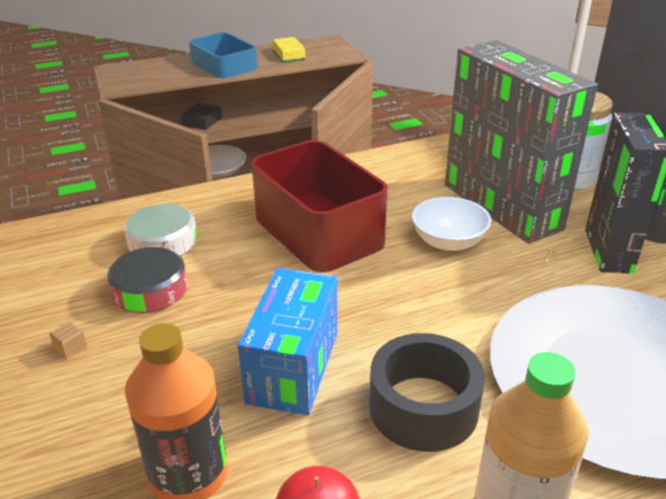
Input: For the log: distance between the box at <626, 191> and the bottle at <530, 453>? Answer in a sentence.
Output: Measured point to point, the box at <626, 191> and the bottle at <530, 453> are 40.3 centimetres apart.
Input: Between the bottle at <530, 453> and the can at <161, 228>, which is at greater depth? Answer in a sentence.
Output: Comparing how far the bottle at <530, 453> and the can at <161, 228> are from the camera, the farther is the can.
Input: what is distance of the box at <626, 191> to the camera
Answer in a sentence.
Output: In this image, the depth of the box at <626, 191> is roughly 75.3 centimetres.
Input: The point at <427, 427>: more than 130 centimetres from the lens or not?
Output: no
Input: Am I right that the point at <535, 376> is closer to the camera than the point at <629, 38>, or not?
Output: yes
